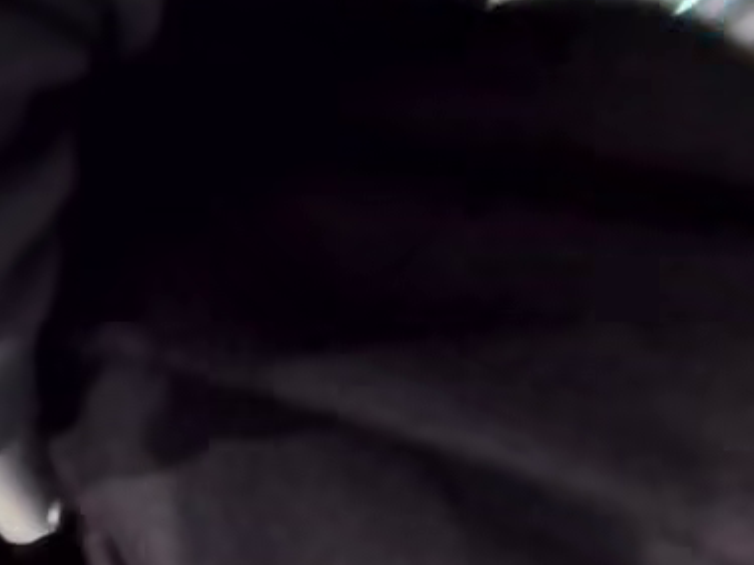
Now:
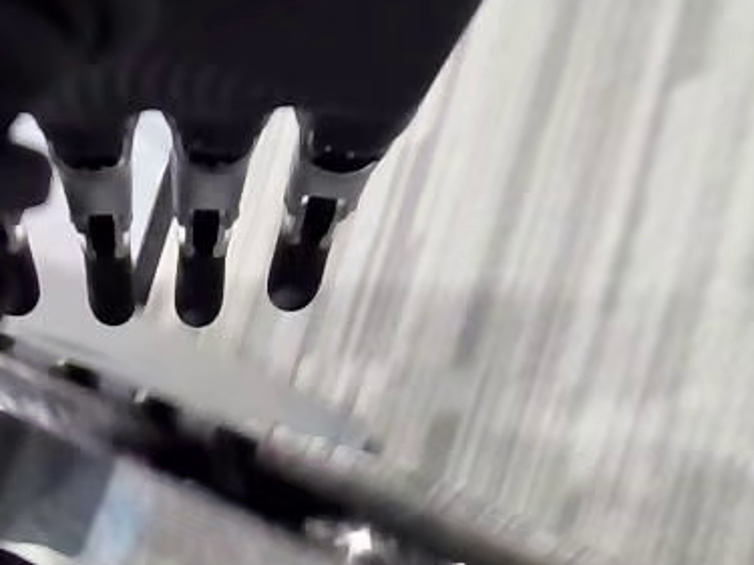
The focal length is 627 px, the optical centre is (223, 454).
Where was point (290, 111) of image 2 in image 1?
moved
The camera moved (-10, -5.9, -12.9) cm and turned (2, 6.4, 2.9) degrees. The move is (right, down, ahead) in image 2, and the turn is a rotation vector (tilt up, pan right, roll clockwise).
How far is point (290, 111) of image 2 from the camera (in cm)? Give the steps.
Same point in image 1: it moved, so can't triangulate
Depth by eye ≈ 8.0 cm
